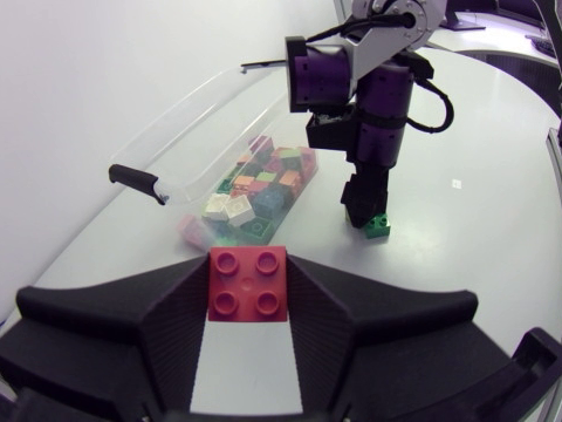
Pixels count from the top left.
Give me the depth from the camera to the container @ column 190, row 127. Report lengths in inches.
14.9 inches
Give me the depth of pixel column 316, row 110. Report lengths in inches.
10.3 inches
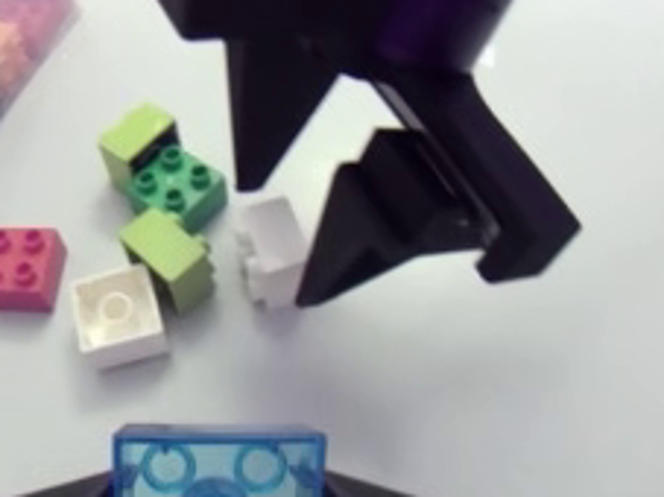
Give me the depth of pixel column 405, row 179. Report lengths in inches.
6.9 inches
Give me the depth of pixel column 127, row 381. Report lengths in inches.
9.8 inches
